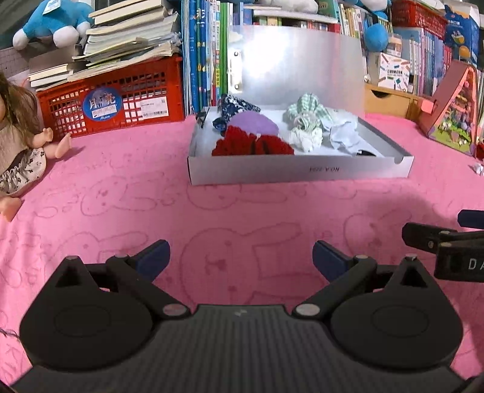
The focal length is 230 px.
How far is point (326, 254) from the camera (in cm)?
11.8
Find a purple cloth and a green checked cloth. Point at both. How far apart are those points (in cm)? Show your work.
Purple cloth: at (257, 122), depth ≈ 32.0 cm
Green checked cloth: at (305, 110), depth ≈ 35.3 cm
Offset across the image ≈ 9.2 cm
Depth offset = 35.3 - 32.0 = 3.3 cm
Distance = √(offset across the image² + depth offset²) = √(9.2² + 3.3²) = 9.8 cm
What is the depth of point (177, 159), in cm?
30.2
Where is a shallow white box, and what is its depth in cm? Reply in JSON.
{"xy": [299, 174], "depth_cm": 24.2}
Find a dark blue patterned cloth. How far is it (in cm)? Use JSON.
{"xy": [234, 106], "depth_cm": 36.6}
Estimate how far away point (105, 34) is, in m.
0.32
